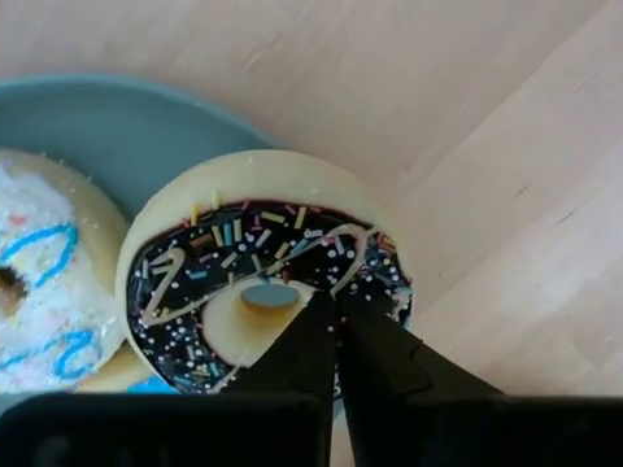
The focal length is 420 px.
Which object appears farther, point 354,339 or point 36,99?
point 36,99

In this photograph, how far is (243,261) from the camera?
9.9 cm

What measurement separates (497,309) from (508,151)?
69 millimetres

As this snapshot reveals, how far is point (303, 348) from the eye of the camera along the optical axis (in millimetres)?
72

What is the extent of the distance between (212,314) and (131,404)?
0.240 feet

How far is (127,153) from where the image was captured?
0.451 feet

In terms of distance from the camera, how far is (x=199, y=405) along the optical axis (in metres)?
0.034

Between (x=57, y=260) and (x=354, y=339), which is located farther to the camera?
(x=57, y=260)

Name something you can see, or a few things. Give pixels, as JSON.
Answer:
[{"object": "chocolate-sprinkled donut", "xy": [262, 288]}]

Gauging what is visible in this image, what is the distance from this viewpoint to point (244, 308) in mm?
114

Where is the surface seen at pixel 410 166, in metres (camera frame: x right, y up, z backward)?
(0.036, 0.024, -0.156)

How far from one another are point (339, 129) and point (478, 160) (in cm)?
5.4

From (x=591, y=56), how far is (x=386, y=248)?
4.44 inches

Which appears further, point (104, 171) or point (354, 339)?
point (104, 171)

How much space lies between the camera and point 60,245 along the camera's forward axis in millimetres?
114

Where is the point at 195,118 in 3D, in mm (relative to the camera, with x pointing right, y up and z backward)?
(-37, 37, -133)

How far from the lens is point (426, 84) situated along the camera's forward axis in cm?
14.6

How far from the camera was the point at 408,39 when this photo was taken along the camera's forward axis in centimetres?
14.0
